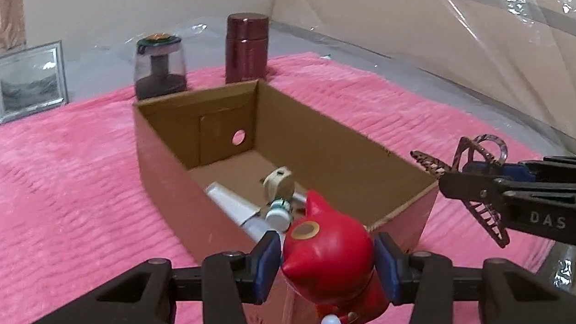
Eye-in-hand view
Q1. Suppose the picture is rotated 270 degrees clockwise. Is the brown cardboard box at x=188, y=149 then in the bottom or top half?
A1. bottom

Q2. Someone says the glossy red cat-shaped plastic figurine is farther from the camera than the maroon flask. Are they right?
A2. no

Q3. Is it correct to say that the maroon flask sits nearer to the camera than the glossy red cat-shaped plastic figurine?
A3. no

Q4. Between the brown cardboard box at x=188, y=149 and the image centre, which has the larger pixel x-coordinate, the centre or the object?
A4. the centre

